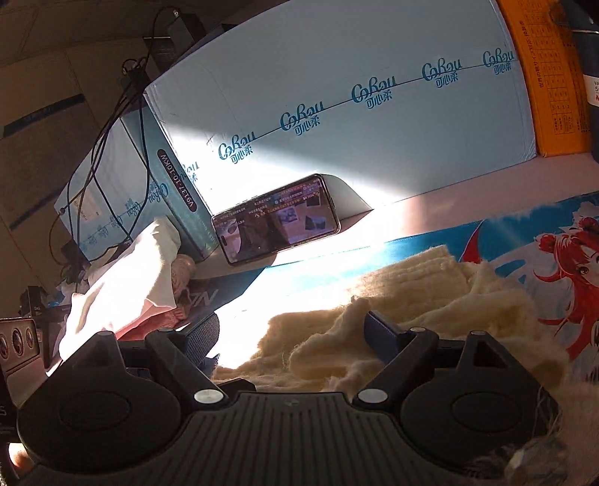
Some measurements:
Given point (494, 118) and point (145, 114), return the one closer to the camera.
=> Point (494, 118).
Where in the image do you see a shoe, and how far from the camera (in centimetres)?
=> This image doesn't seem to have a shoe in it.
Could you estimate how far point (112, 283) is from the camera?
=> 32.8 cm.
